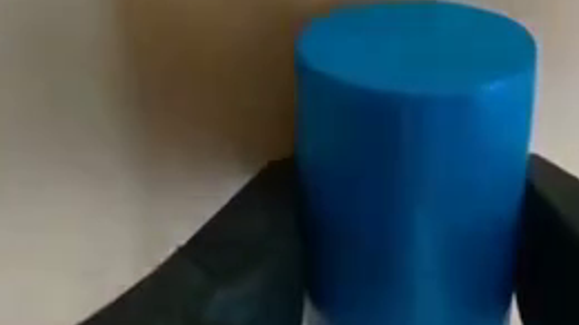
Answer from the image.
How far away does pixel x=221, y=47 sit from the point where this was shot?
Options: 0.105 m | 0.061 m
0.105 m
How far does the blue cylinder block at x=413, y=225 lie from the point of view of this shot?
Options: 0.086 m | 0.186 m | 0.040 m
0.086 m
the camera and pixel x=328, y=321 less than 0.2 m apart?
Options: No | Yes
Yes
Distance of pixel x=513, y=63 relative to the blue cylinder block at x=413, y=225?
0.023 m
